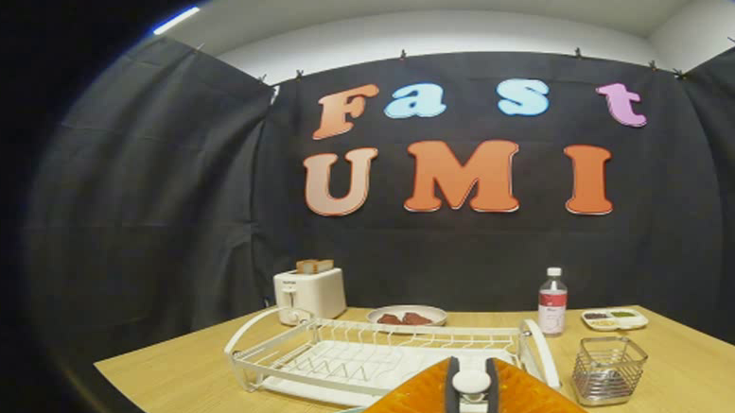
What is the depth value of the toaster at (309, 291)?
70.8 centimeters
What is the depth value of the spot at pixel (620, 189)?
71.6 centimeters
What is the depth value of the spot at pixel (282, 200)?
117.2 centimeters
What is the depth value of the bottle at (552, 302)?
51.1 centimeters
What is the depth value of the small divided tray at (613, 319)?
52.1 centimeters
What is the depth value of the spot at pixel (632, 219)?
68.2 centimeters
